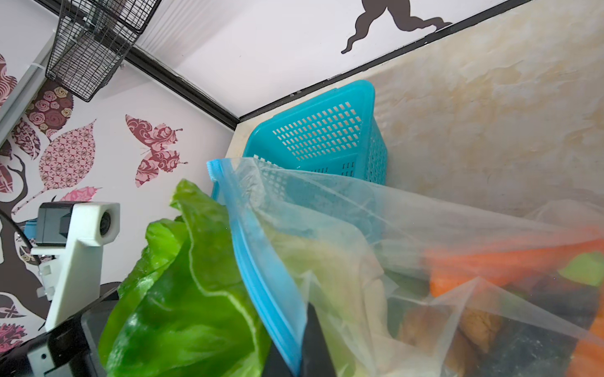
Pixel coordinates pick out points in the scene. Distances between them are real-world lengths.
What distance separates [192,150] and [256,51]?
0.350 meters

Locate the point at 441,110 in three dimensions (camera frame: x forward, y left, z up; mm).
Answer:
(371, -188, 100)

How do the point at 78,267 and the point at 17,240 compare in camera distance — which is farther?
the point at 17,240

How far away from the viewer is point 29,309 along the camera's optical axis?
572 millimetres

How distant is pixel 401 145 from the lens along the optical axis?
397 mm

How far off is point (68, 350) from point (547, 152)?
1.396 feet

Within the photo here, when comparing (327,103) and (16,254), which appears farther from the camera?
(16,254)

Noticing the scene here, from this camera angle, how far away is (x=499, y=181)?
295mm

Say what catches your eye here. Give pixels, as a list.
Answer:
- light blue zipper strip (255,259)
- orange toy carrot (504,263)

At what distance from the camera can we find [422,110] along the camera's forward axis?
392 mm

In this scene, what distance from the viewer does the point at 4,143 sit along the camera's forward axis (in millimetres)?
543

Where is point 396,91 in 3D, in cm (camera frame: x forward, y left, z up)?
(43.9, -15.2, 14.9)

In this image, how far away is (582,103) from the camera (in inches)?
10.55

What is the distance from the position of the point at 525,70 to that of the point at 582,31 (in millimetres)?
58

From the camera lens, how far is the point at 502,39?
345 millimetres

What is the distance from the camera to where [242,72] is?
2.221ft

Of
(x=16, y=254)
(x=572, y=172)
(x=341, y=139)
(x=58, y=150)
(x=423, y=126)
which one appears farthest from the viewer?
(x=58, y=150)

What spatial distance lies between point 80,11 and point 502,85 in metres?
0.823
